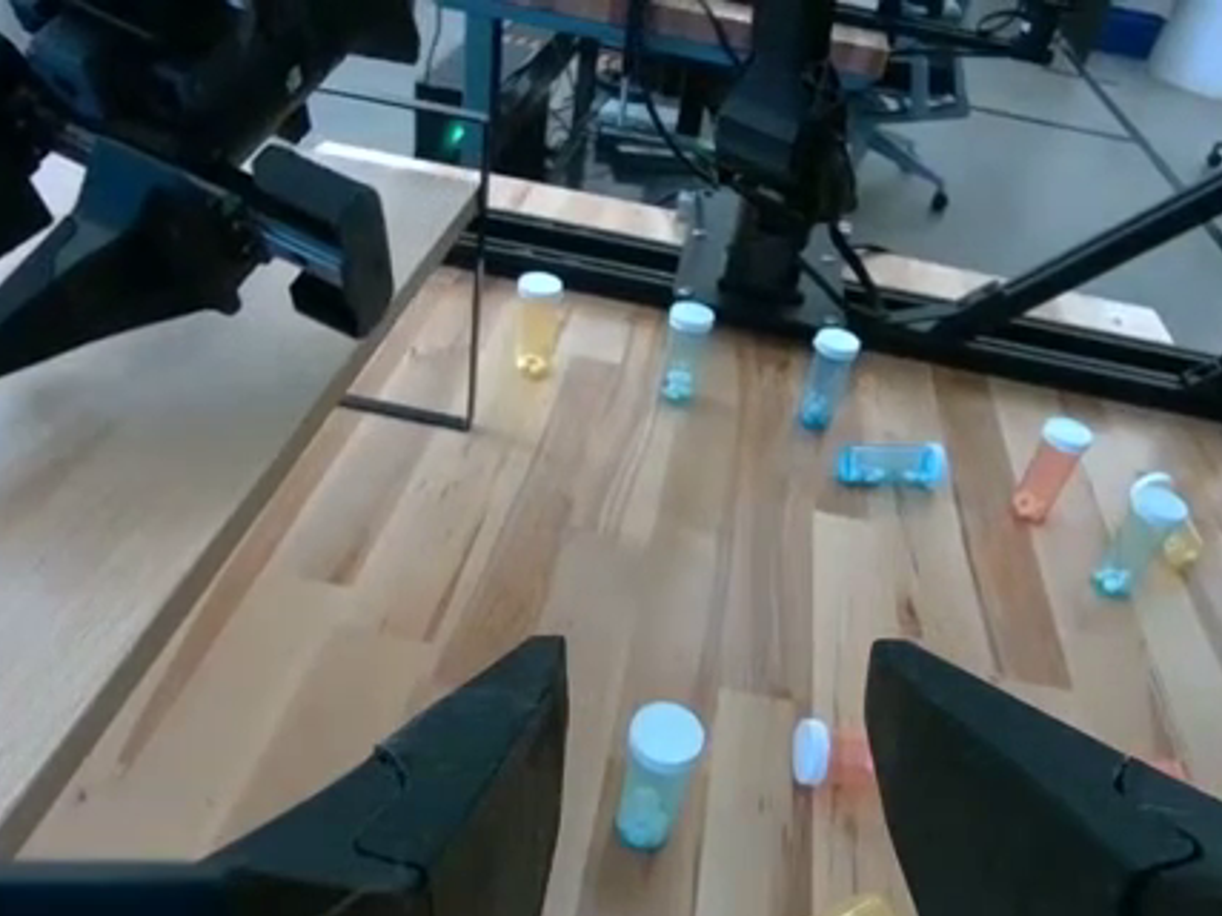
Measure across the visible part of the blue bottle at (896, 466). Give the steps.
Actual size ≈ 6.8 cm
Edges: (837, 466), (948, 466)
Apparent size = 948 - 837 = 111 px
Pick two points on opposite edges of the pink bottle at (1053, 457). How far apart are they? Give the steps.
Actual size ≈ 6.6 cm
Edges: (1018, 517), (1075, 421)
Apparent size = sqrt((1075 - 1018)^2 + (517 - 421)^2) = 112 px
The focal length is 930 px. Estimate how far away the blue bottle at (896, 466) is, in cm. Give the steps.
Distance = focal length * actual size / apparent size = 930 * 6.8 / 111 = 57.0 cm
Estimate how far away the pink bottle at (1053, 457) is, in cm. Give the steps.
Distance = focal length * actual size / apparent size = 930 * 6.6 / 112 = 54.8 cm
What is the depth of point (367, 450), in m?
0.513
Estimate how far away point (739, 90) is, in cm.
60.2
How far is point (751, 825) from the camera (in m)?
0.374
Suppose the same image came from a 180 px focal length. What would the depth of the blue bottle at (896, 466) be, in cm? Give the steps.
Distance = focal length * actual size / apparent size = 180 * 6.8 / 111 = 11.0 cm
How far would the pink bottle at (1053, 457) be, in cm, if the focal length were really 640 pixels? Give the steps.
Distance = focal length * actual size / apparent size = 640 * 6.6 / 112 = 37.7 cm
